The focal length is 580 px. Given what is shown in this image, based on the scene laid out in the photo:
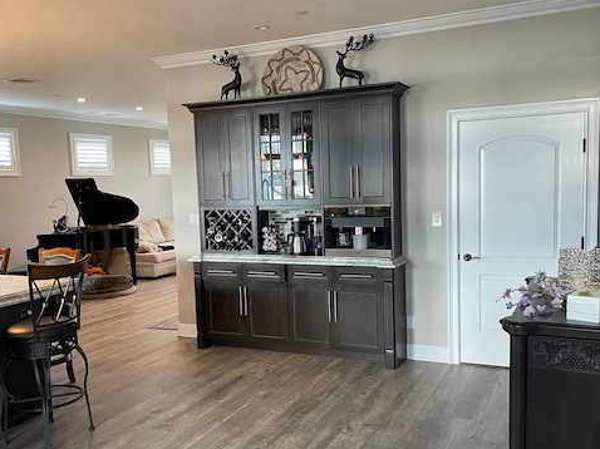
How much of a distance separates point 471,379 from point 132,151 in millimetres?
8877

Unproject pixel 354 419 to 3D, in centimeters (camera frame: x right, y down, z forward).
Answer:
(37, 131, 382)

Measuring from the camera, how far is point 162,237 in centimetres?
1147

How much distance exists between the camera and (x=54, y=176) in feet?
32.0

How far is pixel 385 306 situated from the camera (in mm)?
4880

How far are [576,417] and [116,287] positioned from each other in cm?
786

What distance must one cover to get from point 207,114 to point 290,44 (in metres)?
1.01

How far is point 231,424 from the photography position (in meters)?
3.78

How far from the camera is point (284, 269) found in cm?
527

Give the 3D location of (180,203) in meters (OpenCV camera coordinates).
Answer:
(-1.26, -0.21, 6.03)

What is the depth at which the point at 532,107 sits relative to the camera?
457cm

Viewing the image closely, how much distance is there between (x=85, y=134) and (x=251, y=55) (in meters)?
5.92

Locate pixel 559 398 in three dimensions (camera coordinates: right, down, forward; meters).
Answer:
(0.99, 0.66, 2.19)

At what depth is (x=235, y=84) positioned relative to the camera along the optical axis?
549cm

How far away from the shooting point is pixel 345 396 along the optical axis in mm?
4235

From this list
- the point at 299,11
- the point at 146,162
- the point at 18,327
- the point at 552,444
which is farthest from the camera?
the point at 146,162

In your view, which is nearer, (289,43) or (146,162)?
(289,43)

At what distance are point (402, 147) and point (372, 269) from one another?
109cm

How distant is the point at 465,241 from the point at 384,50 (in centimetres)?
177

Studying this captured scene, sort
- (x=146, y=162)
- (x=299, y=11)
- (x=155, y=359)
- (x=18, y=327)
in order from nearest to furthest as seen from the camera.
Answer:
(x=18, y=327) < (x=299, y=11) < (x=155, y=359) < (x=146, y=162)

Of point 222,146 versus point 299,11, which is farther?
point 222,146

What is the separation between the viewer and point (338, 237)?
208 inches

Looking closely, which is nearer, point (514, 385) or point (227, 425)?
point (514, 385)
